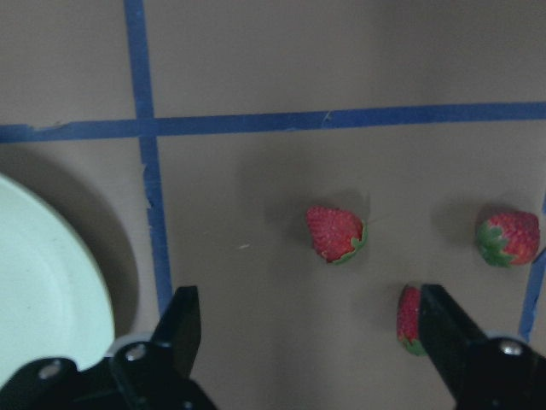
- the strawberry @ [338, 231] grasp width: 1.2 inches
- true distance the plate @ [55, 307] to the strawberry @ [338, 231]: 6.8 inches
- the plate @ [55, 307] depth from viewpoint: 9.3 inches
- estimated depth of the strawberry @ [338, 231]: 8.5 inches
